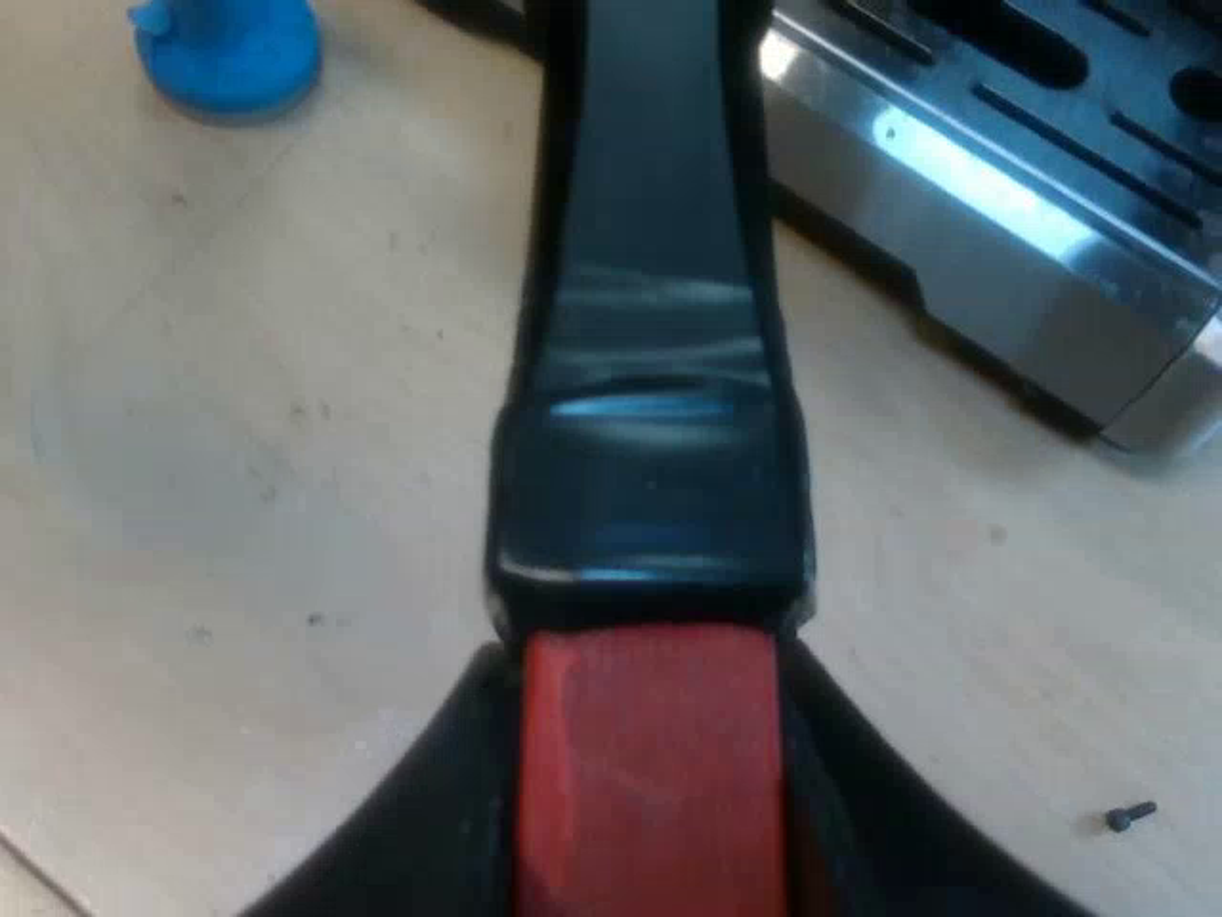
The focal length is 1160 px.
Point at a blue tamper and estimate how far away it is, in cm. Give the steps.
Location: (226, 48)
Endpoints: (140, 60), (321, 60)
Apparent size = 321 - 140 = 181 px
Real size ≈ 5.1 cm
Depth = focal length · real size / apparent size = 1160 · 5.1 / 181 = 32.7 cm
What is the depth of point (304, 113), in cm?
36.1
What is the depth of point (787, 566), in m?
0.098
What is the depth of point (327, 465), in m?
0.314
